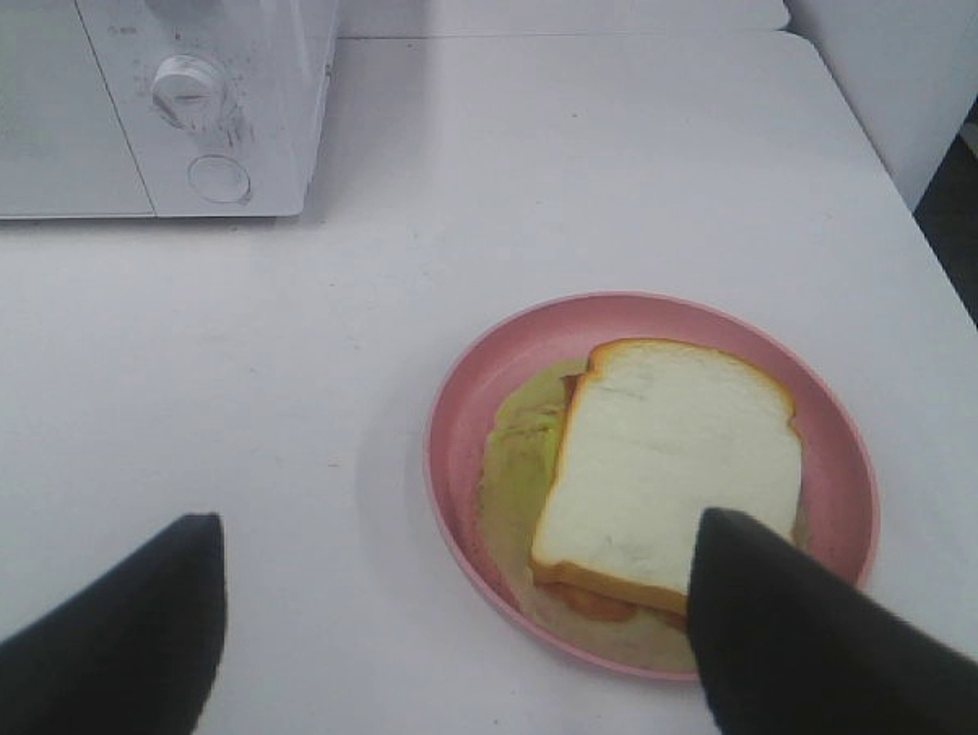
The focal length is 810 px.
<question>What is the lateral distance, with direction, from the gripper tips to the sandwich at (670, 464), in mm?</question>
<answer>Estimate: 98mm to the right.</answer>
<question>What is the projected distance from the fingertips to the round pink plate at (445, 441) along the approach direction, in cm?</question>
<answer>About 26.1cm.</answer>
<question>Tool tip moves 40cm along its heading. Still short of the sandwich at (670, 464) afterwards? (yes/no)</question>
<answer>No</answer>
